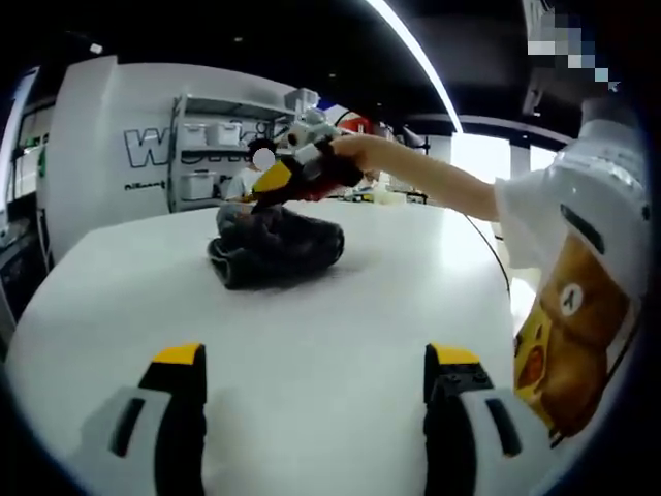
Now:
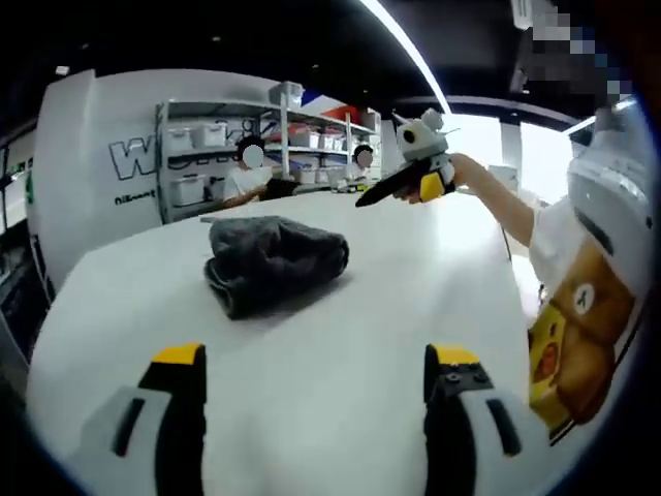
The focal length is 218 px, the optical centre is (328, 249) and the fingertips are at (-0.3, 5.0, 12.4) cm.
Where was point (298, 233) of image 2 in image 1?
[298, 216]
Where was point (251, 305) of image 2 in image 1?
[248, 278]
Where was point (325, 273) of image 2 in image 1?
[323, 258]
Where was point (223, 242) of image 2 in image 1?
[229, 221]
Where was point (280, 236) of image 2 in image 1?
[282, 215]
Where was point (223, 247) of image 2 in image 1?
[229, 225]
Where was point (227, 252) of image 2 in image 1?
[232, 230]
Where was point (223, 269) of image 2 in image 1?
[226, 245]
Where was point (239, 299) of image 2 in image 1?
[237, 270]
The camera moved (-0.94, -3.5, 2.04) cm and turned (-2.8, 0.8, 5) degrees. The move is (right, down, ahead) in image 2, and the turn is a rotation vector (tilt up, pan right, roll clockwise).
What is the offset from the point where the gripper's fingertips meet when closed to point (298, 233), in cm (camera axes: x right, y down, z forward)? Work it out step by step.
In image 1: (298, 216)
Lens distortion: small
With the camera's turn undone = (298, 216) rotated by (2.8, -0.8, -5) degrees = (291, 208)
Disparity in y = 208 − 233 = -25 px
Pixels from centre = 208 − 249 = -41 px
Depth = (focal length × move down − pixels from centre × move ahead) ÷ disparity = (218 × (-3.5) − (-41) × 2.04) ÷ (-25) = (-763 − (-83.64)) ÷ (-25) = -679.36 ÷ (-25) = 27.2 cm
Right of the camera = (x − centre x) × depth ÷ focal length = (298 − 328) × 27.2 ÷ 218 = -3.7 cm
Down from the camera = (y − centre y) × depth ÷ focal length = (233 − 249) × 27.2 ÷ 218 = -2.0 cm
From the fingertips = (right, down, depth) − fingertips = (-3.7, -2.0, 27.2) − (-0.3, 5.0, 12.4) = (-3.4, -7.0, 14.8) cm
If I closed now, would that point be between the fingertips? no
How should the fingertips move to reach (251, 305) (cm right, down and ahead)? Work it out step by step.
In image 1: (248, 278)
Lens distortion: small
With the camera's turn undone = (248, 278) rotated by (2.8, -0.8, -5) degrees = (247, 274)
Disparity in y = 274 − 305 = -31 px
Pixels from centre = 274 − 249 = 25 px
Depth = (focal length × move down − pixels from centre × move ahead) ÷ disparity = (218 × (-3.5) − 25 × 2.04) ÷ (-31) = (-763 − 51) ÷ (-31) = -814 ÷ (-31) = 26.3 cm
Right of the camera ≈ -9.9 cm
Down from the camera ≈ 7.3 cm
From the fingertips = (right, down, depth) − fingertips = (-9.9, 7.3, 26.3) − (-0.3, 5.0, 12.4) = (-9.6, 2.3, 13.9) cm
If I closed now, would that point be between the fingertips? no
